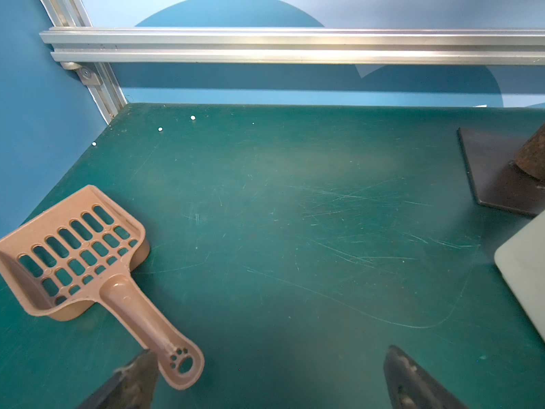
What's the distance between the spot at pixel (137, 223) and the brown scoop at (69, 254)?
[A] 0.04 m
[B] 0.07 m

[B] 0.07 m

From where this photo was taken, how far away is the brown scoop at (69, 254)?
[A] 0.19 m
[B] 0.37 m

[A] 0.19 m

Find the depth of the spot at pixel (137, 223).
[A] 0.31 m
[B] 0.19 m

[B] 0.19 m

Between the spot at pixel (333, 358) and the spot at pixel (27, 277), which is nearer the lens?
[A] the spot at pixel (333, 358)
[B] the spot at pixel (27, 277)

[A] the spot at pixel (333, 358)

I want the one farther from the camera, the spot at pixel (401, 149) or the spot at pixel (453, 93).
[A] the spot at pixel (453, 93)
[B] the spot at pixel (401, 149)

[A] the spot at pixel (453, 93)

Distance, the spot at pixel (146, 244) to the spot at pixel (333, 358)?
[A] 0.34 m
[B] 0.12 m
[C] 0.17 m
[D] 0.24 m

[C] 0.17 m

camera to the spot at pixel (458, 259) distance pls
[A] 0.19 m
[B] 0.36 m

[A] 0.19 m

